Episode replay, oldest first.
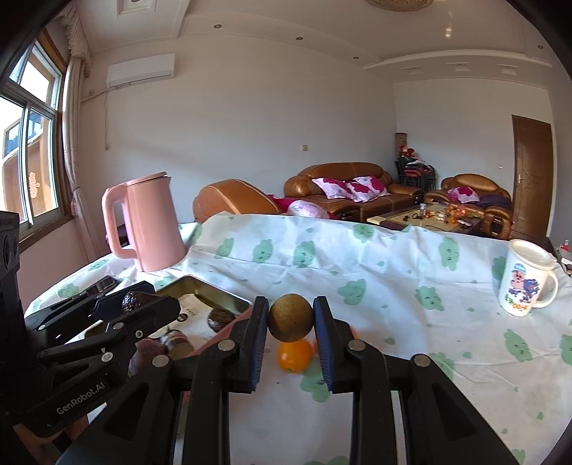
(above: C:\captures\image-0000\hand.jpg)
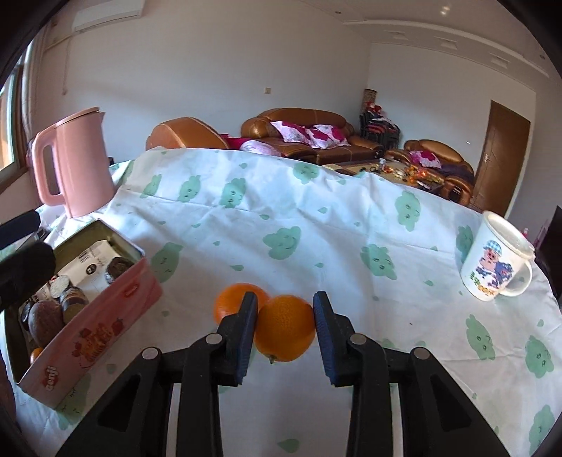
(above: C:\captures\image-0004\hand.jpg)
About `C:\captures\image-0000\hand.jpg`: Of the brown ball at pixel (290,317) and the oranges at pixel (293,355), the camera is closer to the brown ball.
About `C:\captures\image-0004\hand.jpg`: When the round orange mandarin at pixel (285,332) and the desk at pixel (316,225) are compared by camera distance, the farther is the desk.
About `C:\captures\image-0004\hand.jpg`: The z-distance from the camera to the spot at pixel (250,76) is 212 cm.
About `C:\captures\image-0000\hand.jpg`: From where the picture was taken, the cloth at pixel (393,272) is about 36 cm away.
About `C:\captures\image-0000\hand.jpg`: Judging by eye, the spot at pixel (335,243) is 42 cm from the camera.
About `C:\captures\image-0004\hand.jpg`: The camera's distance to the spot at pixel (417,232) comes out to 29 cm.
